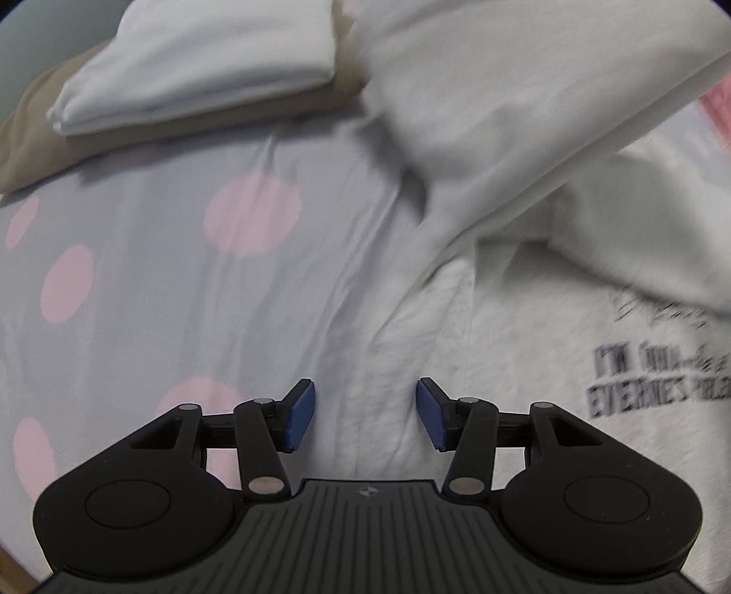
what depth is the surface at <220, 214> at
Use cm. Tell me briefly.

20.1cm or so.

Looking at this photo, what's the depth of the surface at <277, 66> in cm? Tell me briefly.

Approximately 17.8cm.

Given the surface at <487, 374> and the surface at <279, 224>, return the one farther from the camera. Answer in a sentence.

The surface at <279, 224> sits farther back.

Distance from camera to the surface at <565, 303>: does it exceed 11cm? Yes or no?

yes

If I'm looking through this camera, how far away is the surface at <335, 362> in cm? Tell me briefly.

About 16.7cm from the camera.

please estimate depth for the surface at <654, 391>
Use cm. Tell me briefly.

About 16.0cm.

